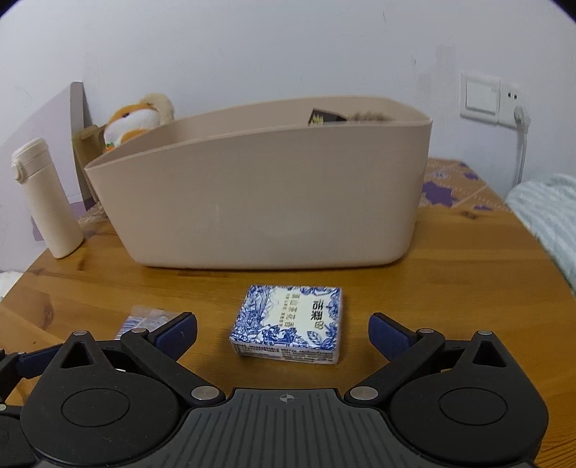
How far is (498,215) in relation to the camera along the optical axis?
0.256 meters

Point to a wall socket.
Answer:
(509,107)

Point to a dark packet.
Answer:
(324, 118)

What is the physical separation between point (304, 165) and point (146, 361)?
0.424 feet

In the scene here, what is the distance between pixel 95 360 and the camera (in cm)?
6.2

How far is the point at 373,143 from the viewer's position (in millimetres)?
139

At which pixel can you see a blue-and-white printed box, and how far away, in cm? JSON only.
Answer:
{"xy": [288, 324], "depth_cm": 15.4}

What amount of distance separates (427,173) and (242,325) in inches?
14.41

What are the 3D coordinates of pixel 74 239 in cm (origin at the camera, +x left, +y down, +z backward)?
(31.8, -2.0, -31.0)

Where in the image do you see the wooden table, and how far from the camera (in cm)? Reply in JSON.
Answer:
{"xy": [449, 270], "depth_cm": 20.0}

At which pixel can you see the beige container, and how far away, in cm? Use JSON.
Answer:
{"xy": [259, 201], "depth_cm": 17.2}

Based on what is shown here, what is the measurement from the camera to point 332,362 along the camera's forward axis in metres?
0.147

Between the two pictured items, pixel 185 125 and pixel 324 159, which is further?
pixel 185 125

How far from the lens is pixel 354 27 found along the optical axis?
31.1cm

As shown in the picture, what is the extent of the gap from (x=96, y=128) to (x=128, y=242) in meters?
0.467

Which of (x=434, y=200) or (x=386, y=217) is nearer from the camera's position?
(x=386, y=217)

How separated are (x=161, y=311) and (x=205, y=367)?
0.072 m

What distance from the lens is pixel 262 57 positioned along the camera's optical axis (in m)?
0.369

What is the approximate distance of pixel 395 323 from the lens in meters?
0.112

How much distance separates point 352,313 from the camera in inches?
7.20

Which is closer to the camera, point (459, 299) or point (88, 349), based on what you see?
point (88, 349)

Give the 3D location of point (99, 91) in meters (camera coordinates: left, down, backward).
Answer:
(0.427, -0.369, -0.419)
